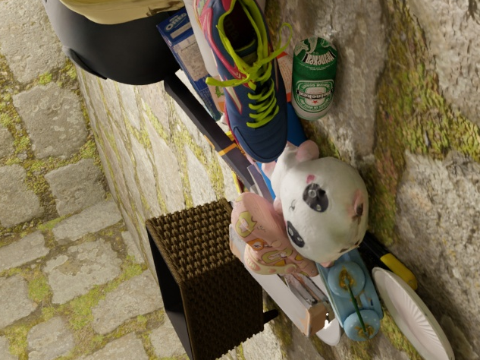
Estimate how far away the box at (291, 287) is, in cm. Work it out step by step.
Opposite edges: (231, 226), (337, 343)
Real span ≈ 24.3 cm
Span in the image = √((337 - 231)² + (343 - 226)²) = 158 px
Focal length ≈ 700 px
Depth = focal length · real span / span in the image = 700 · 24.3 / 158 = 107.7 cm
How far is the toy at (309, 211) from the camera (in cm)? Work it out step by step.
Opposite edges: (288, 142), (338, 258)
Real span ≈ 16.3 cm
Span in the image = √((338 - 288)² + (258 - 142)²) = 126 px
Depth = focal length · real span / span in the image = 700 · 16.3 / 126 = 90.6 cm
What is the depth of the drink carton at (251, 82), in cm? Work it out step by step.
Opposite edges: (258, 53), (258, 128)
Real span ≈ 10.0 cm
Span in the image = 128 - 53 = 75 px
Depth = focal length · real span / span in the image = 700 · 10.0 / 75 = 93.3 cm
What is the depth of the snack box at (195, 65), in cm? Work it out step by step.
Opposite edges: (166, 18), (222, 119)
Real span ≈ 18.7 cm
Span in the image = √((222 - 166)² + (119 - 18)²) = 115 px
Depth = focal length · real span / span in the image = 700 · 18.7 / 115 = 113.8 cm
